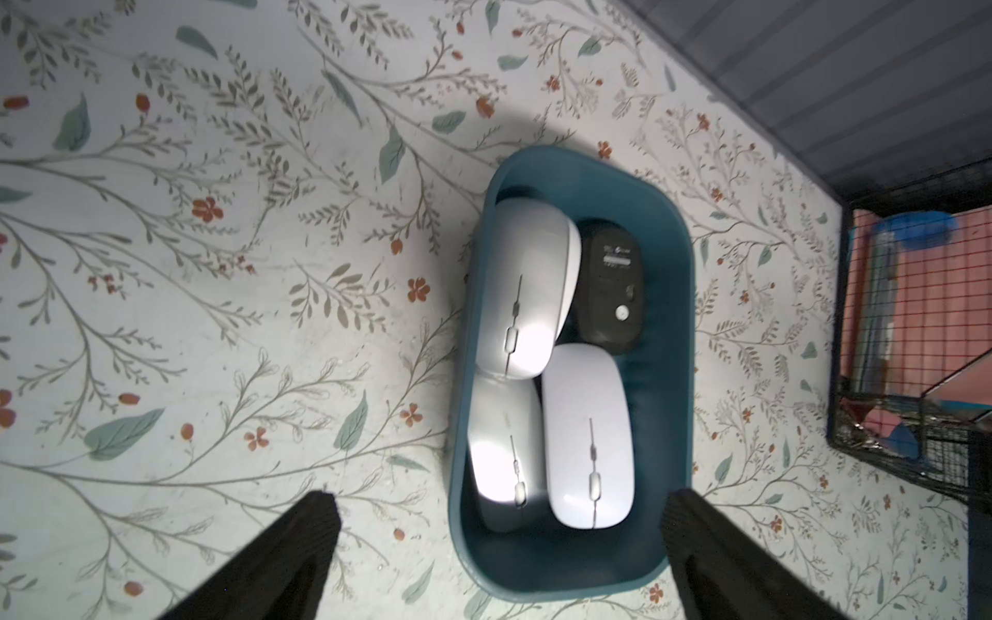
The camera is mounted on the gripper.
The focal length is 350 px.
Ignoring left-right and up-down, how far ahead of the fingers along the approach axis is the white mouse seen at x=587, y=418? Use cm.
11.1

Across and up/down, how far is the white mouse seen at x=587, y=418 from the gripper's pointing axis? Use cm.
6.0 right, then 7.5 down

